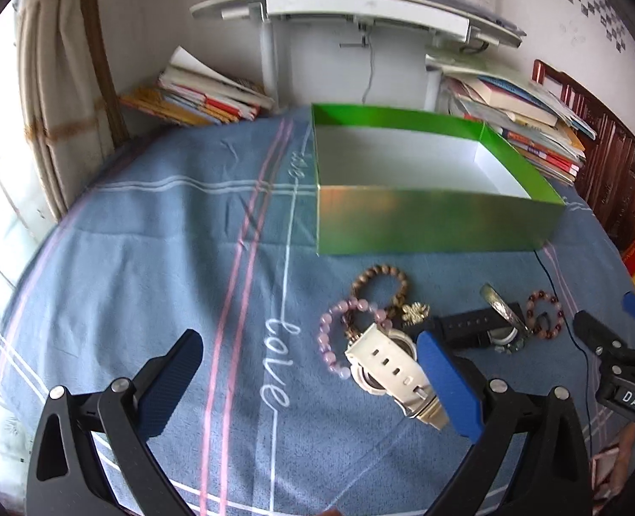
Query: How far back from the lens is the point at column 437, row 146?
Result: That's 34.2 cm.
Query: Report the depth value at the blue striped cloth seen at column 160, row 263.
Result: Depth: 22.1 cm.
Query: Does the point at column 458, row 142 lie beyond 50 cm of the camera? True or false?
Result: false
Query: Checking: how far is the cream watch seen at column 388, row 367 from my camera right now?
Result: I'd estimate 11.1 cm.
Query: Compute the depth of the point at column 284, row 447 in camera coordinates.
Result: The camera is 12.9 cm from the point at column 284, row 447.
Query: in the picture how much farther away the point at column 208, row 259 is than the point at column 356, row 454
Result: The point at column 208, row 259 is farther by 9.8 cm.
